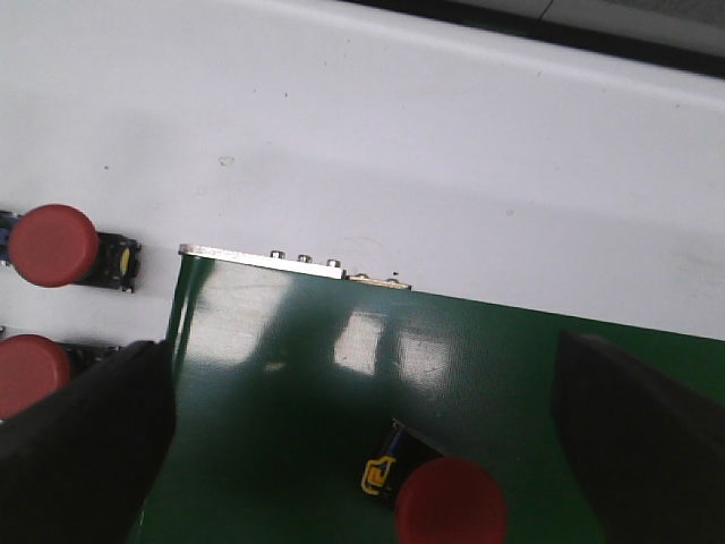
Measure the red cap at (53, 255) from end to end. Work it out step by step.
Real size ≈ 3.7 cm
Opposite edges: (53, 204), (53, 286)
Size in the image = 286 - 204 = 82 px
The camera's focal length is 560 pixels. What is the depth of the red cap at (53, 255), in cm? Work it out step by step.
Distance from the camera = focal length * real size / size in the image = 560 * 3.7 / 82 = 25.3 cm
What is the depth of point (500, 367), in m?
0.27
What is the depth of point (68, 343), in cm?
28.8
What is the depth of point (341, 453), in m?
0.26
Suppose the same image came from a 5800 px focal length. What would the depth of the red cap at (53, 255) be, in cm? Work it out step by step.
Distance from the camera = focal length * real size / size in the image = 5800 * 3.7 / 82 = 261.7 cm
